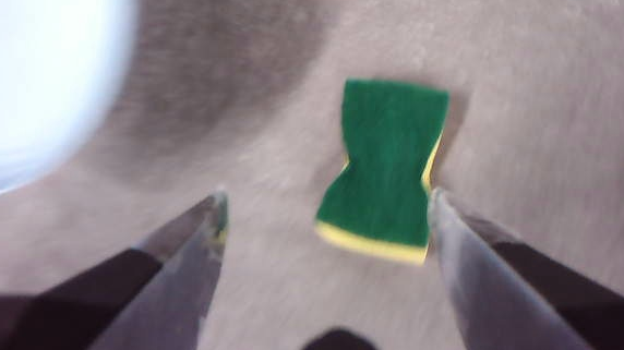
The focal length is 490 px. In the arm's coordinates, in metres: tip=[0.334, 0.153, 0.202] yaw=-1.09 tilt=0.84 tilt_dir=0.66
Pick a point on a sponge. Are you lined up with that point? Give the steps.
Sponge: pixel (372, 213)
Going straight down, the gripper lands at: (388, 284)
Error right in the image ≈ -0.005 m
Error up in the image ≈ 0.034 m
Image right, in the arm's axes = (cos(yaw), sin(yaw)) = (cos(-1.09), sin(-1.09)) = (0.462, -0.887)
Image up, in the arm's axes = (-sin(yaw), cos(yaw)) = (0.887, 0.462)
Move = error right * image right + error up * image up = -0.005 * (0.462, -0.887) + 0.034 * (0.887, 0.462) = (0.028, 0.020) m
New position = tip + move = (0.334, 0.153) + (0.028, 0.020) = (0.362, 0.173) m
Length of the move = sqrt(0.028^2 + 0.020^2) = 0.034 m
Lined up (within 0.02 m)? 0.034 >= 0.02, so no
